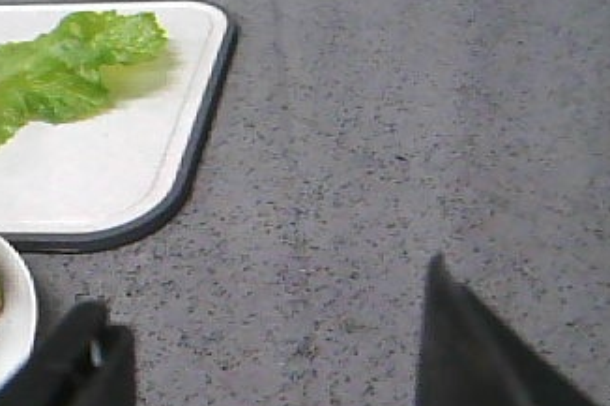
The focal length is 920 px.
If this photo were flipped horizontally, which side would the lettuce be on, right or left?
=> right
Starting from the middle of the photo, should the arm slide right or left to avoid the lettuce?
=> right
